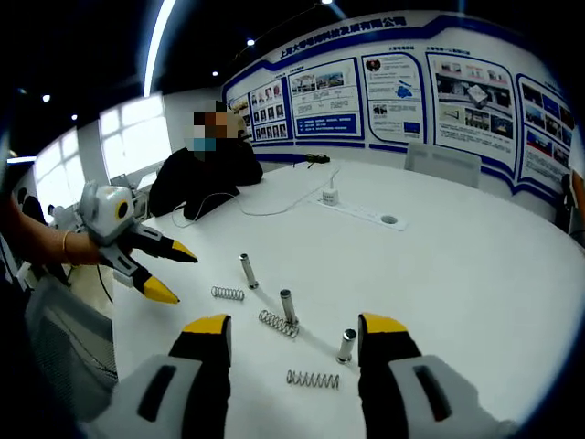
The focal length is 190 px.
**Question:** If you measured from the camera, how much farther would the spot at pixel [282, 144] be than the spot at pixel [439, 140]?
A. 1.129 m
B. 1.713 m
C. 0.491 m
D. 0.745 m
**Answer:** B

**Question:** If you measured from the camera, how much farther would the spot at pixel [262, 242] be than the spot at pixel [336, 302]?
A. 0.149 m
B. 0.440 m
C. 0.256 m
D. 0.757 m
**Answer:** A

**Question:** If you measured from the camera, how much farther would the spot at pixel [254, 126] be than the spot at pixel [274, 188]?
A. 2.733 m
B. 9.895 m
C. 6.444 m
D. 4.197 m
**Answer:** A

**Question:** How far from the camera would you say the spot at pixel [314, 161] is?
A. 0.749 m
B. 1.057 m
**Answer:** B

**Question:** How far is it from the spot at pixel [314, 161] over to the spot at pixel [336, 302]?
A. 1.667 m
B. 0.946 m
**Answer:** B

